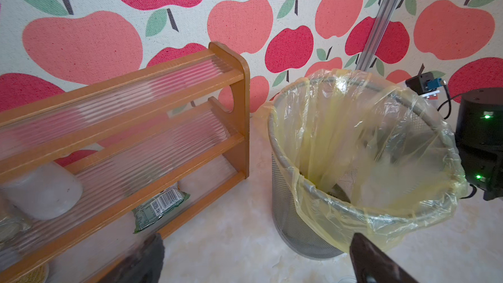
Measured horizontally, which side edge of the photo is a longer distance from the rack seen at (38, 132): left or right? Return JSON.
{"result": "right"}
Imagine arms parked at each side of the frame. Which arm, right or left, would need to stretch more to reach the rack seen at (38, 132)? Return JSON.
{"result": "right"}
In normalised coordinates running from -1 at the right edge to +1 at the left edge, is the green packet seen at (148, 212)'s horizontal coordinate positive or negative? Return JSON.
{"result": "positive"}
